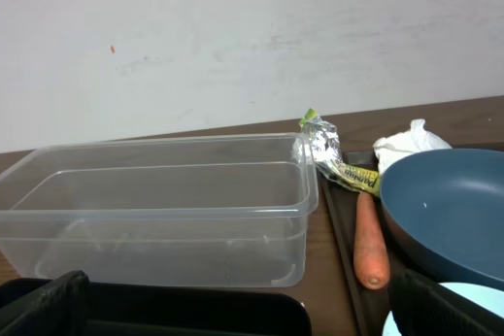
### If the camera rolled a full turn around its lens axis, which side of the image would the white tissue be on, right or left?
Right

### If the camera pans right, does the white tissue leave the frame earlier or later than whatever is at the centre right now?
Later

### A laser rangefinder at the camera fires one pulse that strikes both the carrot and the white tissue. Does the reflection off the carrot come back earlier?
Yes

### If they were matching objects, which would take up more pixels in this wrist-camera shot, the carrot or the white tissue?
The carrot

